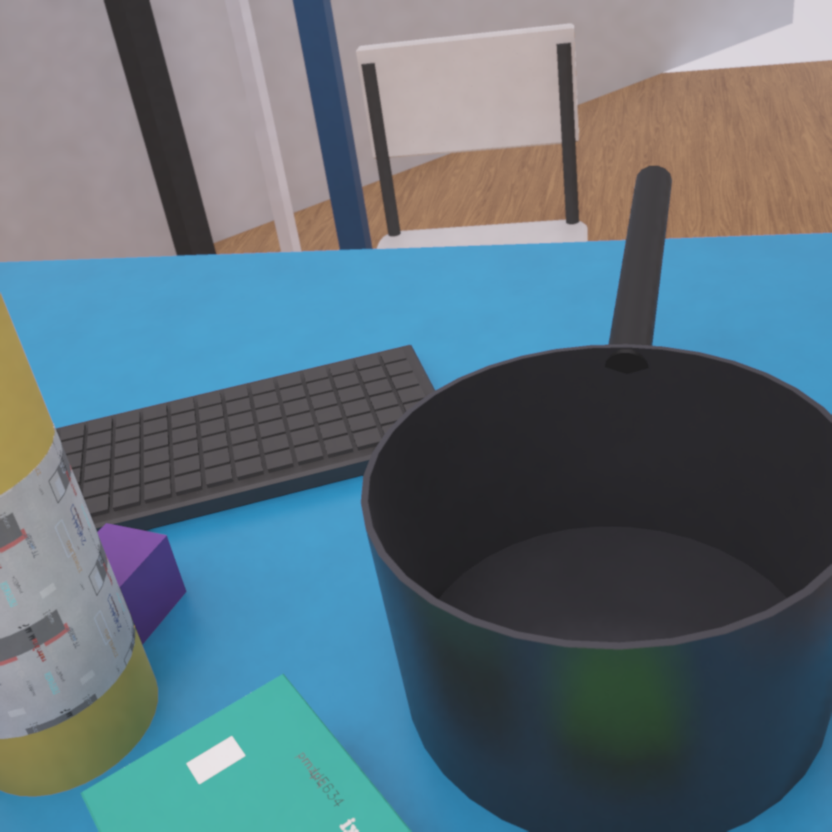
greater camera distance (the pot at (612, 550), the spot at (277, 391)): the spot at (277, 391)
the spot at (594, 556) distance from the spot at (277, 391): 10.7 inches
the spot at (93, 621) distance from the pot at (612, 550): 10.4 inches
viewer distance to the spot at (0, 87): 113.2 inches
